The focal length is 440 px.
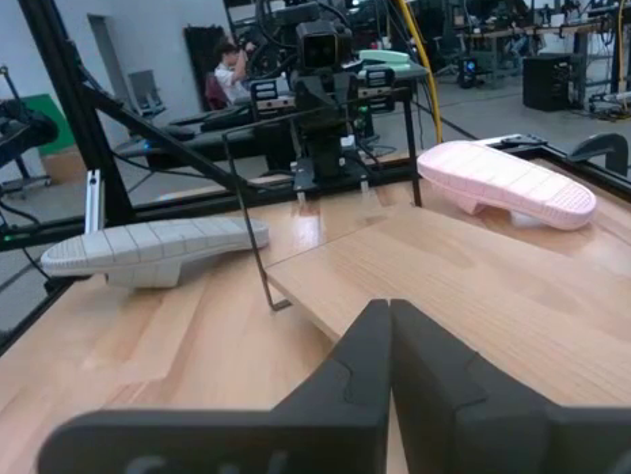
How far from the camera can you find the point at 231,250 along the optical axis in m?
0.604

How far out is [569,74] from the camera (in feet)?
14.167

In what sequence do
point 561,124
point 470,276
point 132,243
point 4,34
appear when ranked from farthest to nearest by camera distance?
point 4,34, point 561,124, point 132,243, point 470,276

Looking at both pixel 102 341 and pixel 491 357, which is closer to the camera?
pixel 491 357

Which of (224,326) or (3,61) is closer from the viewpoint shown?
(224,326)

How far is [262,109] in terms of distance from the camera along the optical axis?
1.886ft

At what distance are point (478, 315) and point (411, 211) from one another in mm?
205

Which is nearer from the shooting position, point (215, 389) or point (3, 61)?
point (215, 389)

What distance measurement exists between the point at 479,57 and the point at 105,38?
438.6 centimetres

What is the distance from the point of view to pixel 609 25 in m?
3.900

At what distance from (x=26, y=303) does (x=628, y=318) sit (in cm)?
65.0

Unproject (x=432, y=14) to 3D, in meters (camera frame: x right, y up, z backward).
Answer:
(1.445, 2.750, -5.301)

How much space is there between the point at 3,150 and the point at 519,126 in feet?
13.522

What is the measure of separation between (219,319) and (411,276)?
0.208m

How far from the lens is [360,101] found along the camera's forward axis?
0.564 m

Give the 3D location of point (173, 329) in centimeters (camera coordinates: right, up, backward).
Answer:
(-14.2, -9.3, -45.5)

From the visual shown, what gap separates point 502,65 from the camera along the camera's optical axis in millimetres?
5452

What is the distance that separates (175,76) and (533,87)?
13.292ft

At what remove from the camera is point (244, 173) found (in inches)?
39.30

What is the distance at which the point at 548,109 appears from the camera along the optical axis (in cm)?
447.7

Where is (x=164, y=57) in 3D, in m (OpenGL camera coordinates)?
(-1.713, 2.054, -5.170)

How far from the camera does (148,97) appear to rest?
17.094ft

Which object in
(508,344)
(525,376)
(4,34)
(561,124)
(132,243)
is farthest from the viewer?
(4,34)
